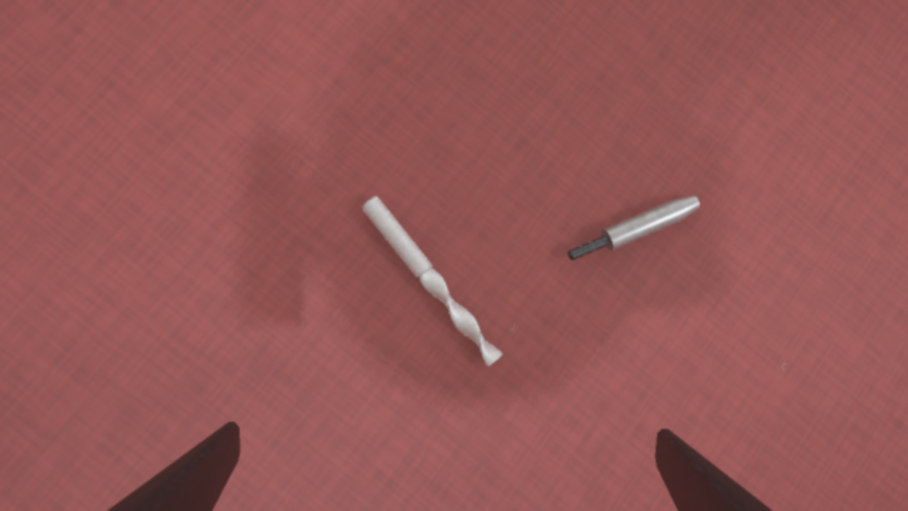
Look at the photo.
Is the drill bit @ column 427, row 274 still farther away than 20 centimeters along the line the tool tip is pointing?
Nope.
For alignment with the plug @ column 639, row 226, how should the TCP move sideways and vertically in the tool frame? I need it in centimeters. Tell me briefly.
Shift 6.2 centimeters right and 3.6 centimeters up.
left or right of the gripper, pixel column 521, row 80? Tell me briefly.
I'd say right.
How far is the plug @ column 639, row 226 in front of your fingers, counting only the gripper's forward direction? I need it in centimeters. Tell me briefly.
7.6 centimeters ahead.
Gripper aimed at the drill bit @ column 427, row 274, within 1 centimeter?
Nope.
How far ahead of the fingertips is pixel column 881, row 483, measured along the gripper's pointing direction? I need it in centimeters. Tell me briefly.
About 6.6 centimeters, forward only.
Quick sanity check: is pixel column 763, row 165 closer than 29 centimeters to the end effector tips?
Yep.
